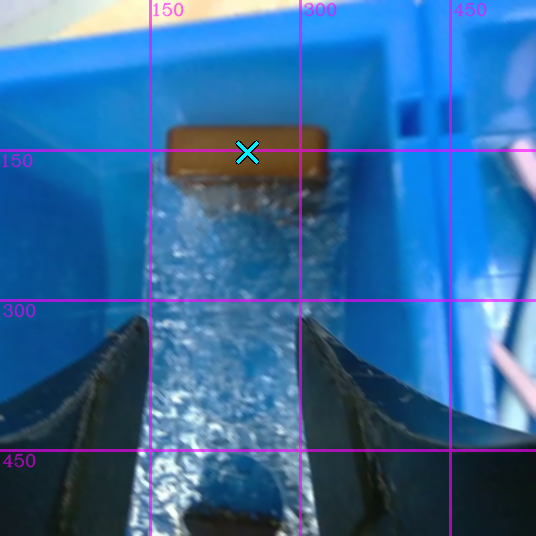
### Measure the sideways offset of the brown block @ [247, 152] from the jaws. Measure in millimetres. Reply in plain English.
Should be 9 mm to the right.

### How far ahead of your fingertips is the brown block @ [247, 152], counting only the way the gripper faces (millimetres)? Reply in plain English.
Roughly 62 mm.

